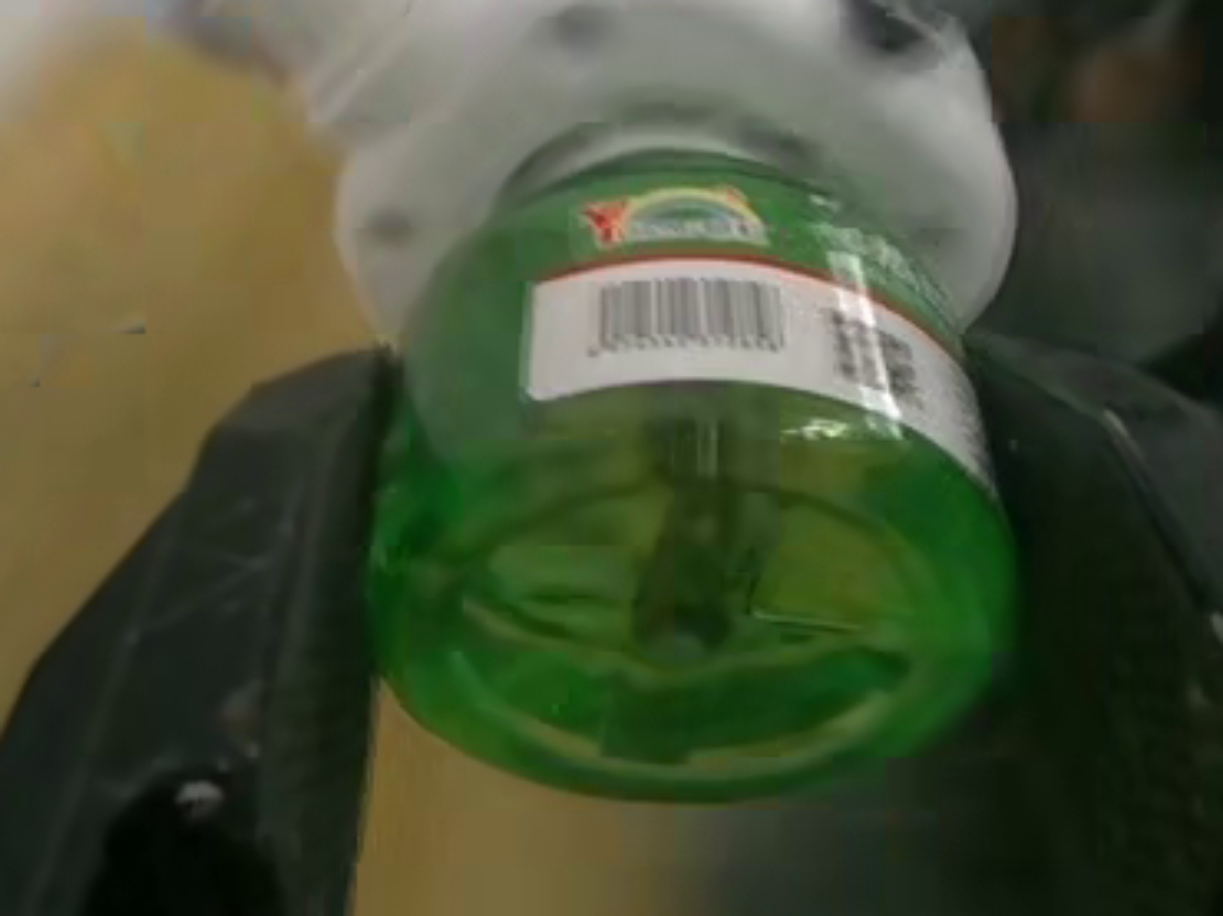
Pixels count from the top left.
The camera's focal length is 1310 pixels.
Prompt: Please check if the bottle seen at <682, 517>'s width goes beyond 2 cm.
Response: yep

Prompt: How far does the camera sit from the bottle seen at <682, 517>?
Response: 80 mm

